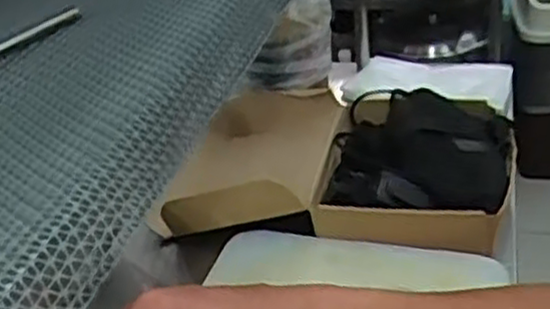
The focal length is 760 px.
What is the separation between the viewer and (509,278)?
88.0 cm

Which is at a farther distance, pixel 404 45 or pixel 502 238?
pixel 404 45

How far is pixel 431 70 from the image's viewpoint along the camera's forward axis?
1.278 meters

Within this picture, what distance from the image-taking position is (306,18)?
4.116ft

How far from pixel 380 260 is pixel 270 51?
374 millimetres

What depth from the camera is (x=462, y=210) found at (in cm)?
89.1

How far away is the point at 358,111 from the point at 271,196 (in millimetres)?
247

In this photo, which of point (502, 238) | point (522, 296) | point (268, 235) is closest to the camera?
point (522, 296)

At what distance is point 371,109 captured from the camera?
1100 mm

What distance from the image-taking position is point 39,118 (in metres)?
0.703

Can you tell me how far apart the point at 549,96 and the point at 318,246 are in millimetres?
1457

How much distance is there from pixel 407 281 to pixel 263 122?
355 millimetres

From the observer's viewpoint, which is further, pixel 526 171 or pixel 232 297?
pixel 526 171

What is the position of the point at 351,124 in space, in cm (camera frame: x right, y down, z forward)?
(11.0, -4.3, 110.0)

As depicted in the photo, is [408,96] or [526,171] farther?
[526,171]

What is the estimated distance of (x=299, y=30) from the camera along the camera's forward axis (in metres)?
1.125

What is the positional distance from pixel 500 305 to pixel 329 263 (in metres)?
0.520

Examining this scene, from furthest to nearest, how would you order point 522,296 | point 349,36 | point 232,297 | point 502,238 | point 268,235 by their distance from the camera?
point 349,36, point 268,235, point 502,238, point 522,296, point 232,297

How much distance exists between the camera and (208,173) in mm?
1170

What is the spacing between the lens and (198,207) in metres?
0.957

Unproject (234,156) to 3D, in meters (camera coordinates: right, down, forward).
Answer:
(-0.062, 0.002, 1.181)

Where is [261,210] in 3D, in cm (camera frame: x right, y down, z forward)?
(-1.6, 6.9, 94.7)

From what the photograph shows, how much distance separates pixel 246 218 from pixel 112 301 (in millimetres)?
214
